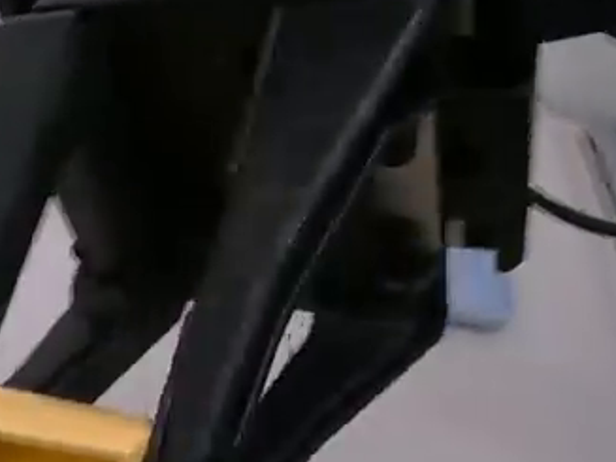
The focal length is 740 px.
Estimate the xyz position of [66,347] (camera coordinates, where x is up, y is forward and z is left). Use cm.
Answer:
(-2.1, 13.1, 4.4)

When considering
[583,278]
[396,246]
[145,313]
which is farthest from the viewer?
[583,278]

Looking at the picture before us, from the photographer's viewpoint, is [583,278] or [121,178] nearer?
[121,178]

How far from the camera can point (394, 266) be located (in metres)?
0.126

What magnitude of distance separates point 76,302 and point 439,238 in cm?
7.2

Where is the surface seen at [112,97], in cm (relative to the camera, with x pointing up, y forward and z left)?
(2.4, 13.3, 3.6)

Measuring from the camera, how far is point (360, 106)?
0.096 metres

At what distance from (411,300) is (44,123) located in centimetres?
6.7

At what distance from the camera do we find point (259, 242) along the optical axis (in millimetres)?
89

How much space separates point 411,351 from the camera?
12.7cm

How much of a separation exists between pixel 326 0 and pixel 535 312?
49.1 centimetres

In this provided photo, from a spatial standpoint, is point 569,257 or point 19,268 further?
point 569,257

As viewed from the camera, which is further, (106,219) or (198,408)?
(106,219)

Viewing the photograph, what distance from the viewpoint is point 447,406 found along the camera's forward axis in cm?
44.9

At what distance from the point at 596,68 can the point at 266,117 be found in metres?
0.876

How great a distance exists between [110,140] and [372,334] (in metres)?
0.059

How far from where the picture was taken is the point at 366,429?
414mm

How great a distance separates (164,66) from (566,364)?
458 millimetres

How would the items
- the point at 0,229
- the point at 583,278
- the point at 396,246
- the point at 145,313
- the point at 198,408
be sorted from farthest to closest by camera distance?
1. the point at 583,278
2. the point at 145,313
3. the point at 396,246
4. the point at 0,229
5. the point at 198,408

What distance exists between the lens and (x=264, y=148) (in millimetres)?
96

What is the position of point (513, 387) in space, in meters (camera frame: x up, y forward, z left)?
(-0.103, 0.483, -0.133)

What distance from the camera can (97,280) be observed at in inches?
5.63

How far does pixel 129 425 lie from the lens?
0.081m
